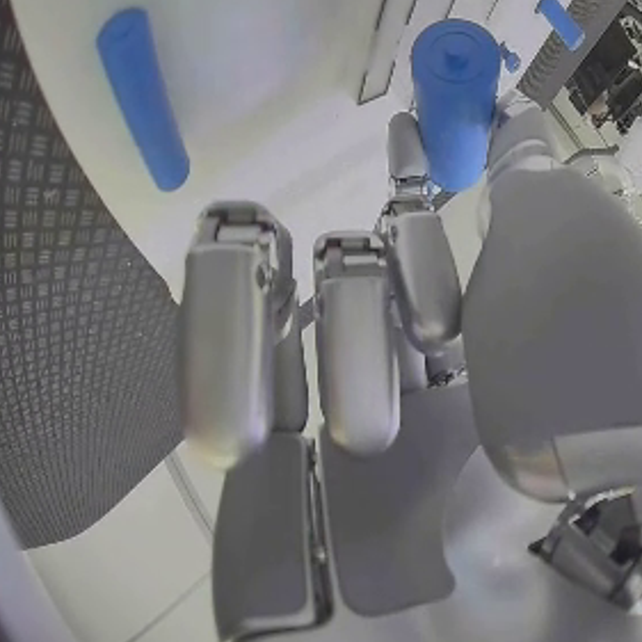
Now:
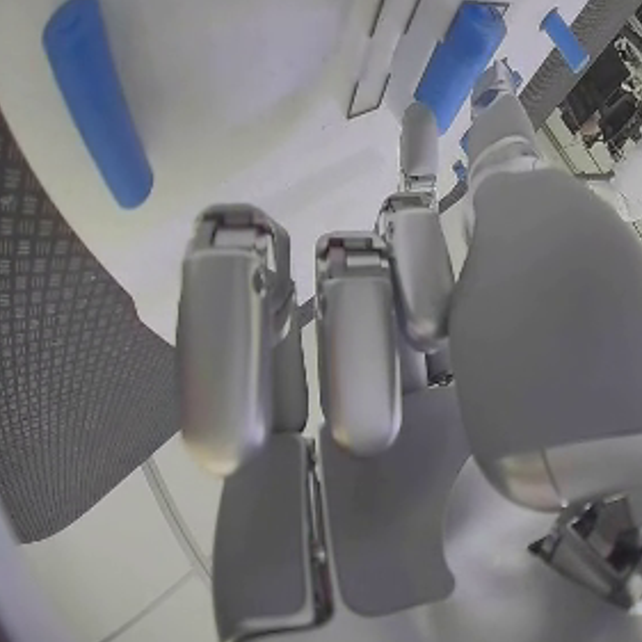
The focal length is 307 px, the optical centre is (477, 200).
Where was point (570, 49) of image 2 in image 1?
[566, 29]
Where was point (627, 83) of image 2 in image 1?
[633, 60]
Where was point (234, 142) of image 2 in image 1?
[257, 131]
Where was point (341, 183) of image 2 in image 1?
[354, 167]
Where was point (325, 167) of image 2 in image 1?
[339, 152]
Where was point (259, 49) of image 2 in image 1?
[278, 47]
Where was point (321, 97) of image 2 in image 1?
[333, 86]
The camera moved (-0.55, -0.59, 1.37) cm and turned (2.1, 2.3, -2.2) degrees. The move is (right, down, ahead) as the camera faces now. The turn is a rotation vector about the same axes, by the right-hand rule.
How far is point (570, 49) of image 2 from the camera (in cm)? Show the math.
In image 1: (566, 29)
Lens distortion: too large to triangulate
Depth by eye: about 21.3 cm
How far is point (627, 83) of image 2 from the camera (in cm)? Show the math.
In image 1: (633, 60)
Lens distortion: too large to triangulate
Depth by eye: about 159.5 cm
